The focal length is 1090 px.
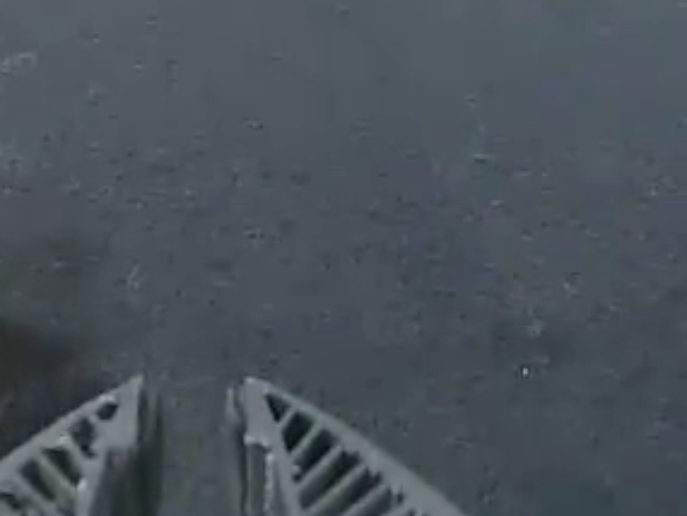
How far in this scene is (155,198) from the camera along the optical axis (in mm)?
295

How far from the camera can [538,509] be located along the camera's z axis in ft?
0.768

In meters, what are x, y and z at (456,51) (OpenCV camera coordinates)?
(0.034, -0.062, 0.328)

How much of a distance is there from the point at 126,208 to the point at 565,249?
0.116 m

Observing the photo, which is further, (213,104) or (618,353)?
(213,104)

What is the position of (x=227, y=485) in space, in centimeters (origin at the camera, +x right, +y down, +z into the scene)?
(-2.5, 5.0, 23.9)

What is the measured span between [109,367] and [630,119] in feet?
0.513

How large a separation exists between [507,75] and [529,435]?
119 millimetres

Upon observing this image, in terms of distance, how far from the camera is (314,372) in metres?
0.258

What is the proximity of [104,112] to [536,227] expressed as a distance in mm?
129

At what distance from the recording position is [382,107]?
314 mm

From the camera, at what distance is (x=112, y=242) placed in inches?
11.22

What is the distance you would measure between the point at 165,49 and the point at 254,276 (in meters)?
0.097

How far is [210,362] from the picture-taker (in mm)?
260

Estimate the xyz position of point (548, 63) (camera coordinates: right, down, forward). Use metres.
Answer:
(0.059, -0.057, 0.323)

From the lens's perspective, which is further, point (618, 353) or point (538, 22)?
point (538, 22)

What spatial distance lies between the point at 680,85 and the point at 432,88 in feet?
0.225

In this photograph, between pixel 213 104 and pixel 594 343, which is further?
pixel 213 104

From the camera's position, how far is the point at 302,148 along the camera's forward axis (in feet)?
0.998

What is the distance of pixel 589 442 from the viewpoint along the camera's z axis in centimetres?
24.4

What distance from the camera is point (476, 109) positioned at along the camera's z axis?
0.312 m
